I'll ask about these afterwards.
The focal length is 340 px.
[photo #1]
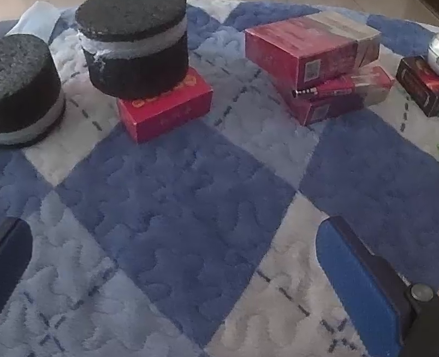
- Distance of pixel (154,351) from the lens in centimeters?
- 13.6 cm
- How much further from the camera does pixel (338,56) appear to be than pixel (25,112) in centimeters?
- 2.9 cm
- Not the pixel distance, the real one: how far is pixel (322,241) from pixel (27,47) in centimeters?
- 18.5 cm
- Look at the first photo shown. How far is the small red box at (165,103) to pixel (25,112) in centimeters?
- 8.2 cm
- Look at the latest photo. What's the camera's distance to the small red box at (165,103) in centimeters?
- 18.7 cm
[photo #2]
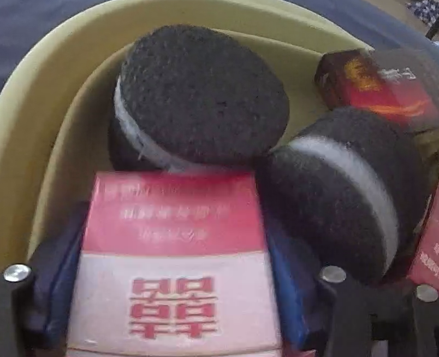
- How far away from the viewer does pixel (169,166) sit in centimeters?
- 10.5 cm
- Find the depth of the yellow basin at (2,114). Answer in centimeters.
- 9.7 cm
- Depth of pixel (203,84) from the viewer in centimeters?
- 11.0 cm
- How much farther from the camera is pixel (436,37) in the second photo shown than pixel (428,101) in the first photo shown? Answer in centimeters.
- 112.4 cm
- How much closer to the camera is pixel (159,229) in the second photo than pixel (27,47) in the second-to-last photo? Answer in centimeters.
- 6.7 cm
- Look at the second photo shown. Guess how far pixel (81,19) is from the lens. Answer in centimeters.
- 12.5 cm
